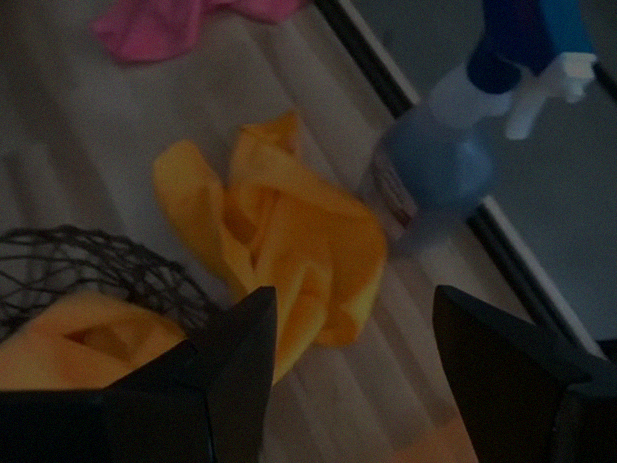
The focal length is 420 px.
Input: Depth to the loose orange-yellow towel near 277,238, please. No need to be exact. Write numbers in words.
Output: forty centimetres
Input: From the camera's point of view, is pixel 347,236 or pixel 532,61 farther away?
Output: pixel 347,236
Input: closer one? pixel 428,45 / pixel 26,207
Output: pixel 26,207
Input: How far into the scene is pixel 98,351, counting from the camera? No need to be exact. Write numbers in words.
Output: thirty-five centimetres
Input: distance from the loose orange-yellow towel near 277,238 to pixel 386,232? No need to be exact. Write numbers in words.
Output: eleven centimetres
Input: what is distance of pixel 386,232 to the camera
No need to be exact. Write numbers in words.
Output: forty-one centimetres
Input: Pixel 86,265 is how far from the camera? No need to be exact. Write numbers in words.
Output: thirty-seven centimetres
